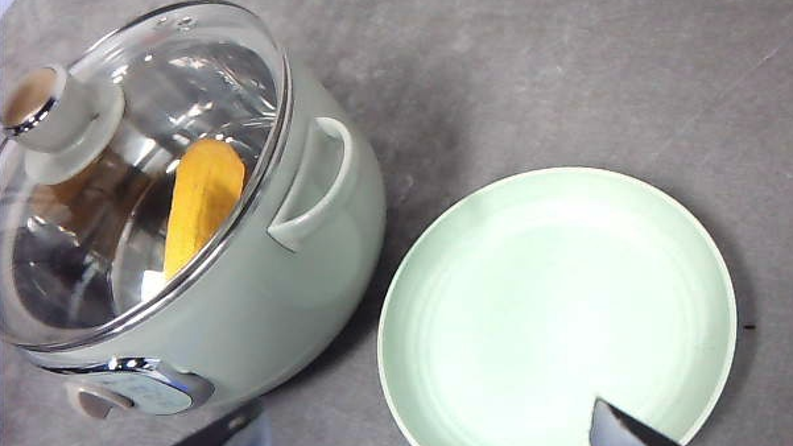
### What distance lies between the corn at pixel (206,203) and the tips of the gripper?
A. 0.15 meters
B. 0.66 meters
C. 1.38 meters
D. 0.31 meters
D.

